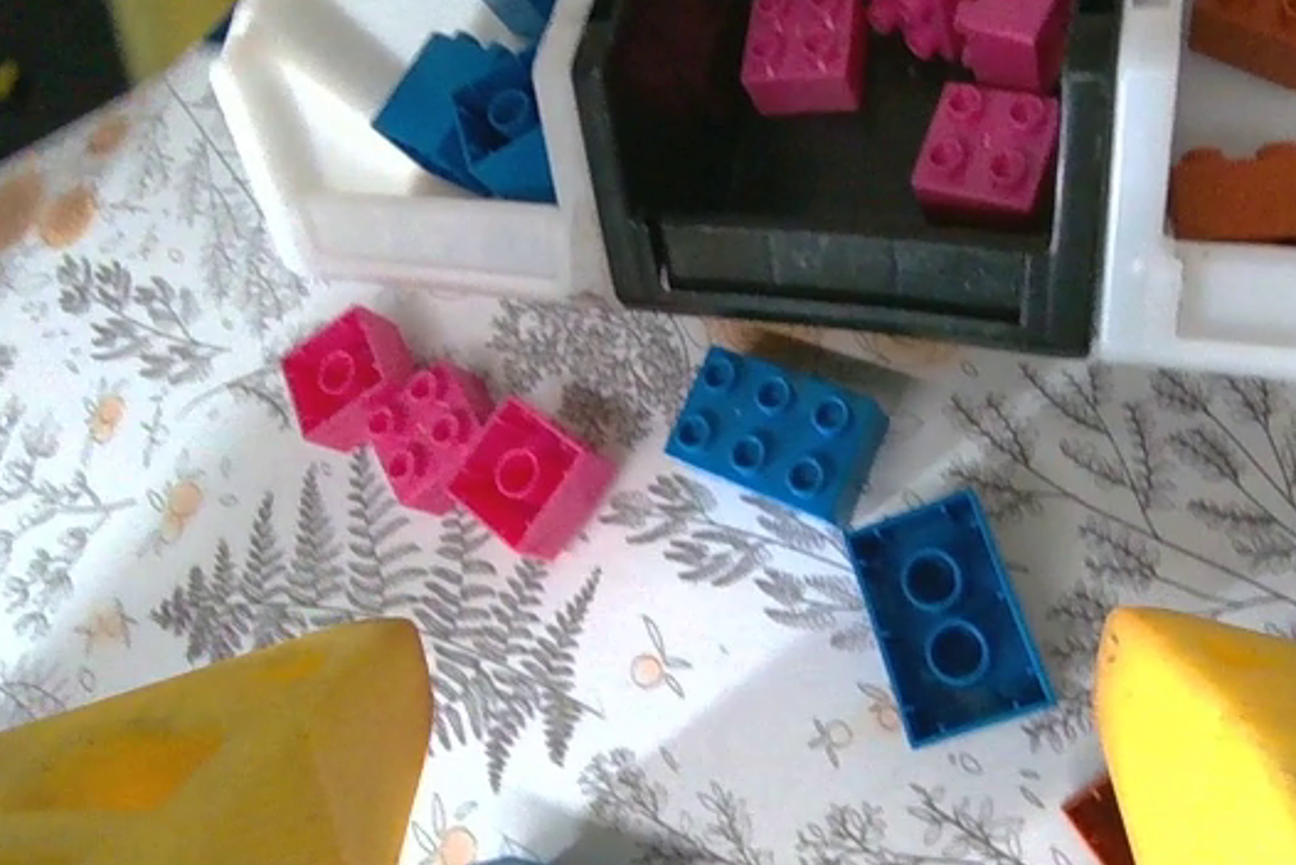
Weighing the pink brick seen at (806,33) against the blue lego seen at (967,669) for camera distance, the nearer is the blue lego.
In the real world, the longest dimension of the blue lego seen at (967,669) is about 4.8 cm.
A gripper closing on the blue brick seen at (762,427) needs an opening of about 3.1 cm.
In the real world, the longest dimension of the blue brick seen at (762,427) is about 4.9 cm.
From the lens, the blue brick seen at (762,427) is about 24.1 cm away.
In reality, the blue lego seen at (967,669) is 3.1 cm wide.
